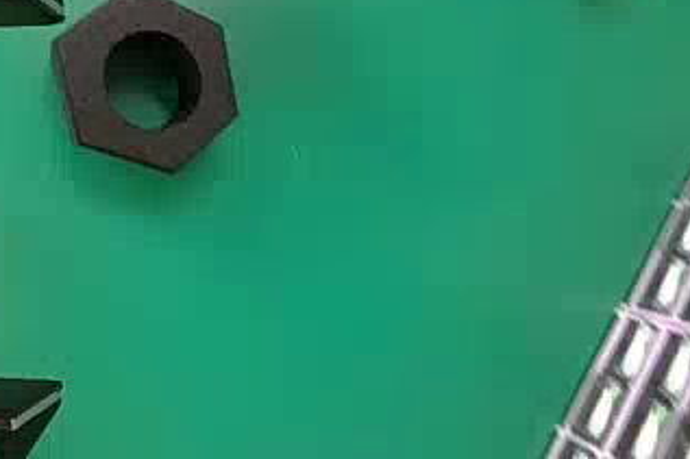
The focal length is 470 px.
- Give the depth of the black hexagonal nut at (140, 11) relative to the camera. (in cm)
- 24.0 cm.
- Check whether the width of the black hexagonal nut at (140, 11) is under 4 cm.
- No.
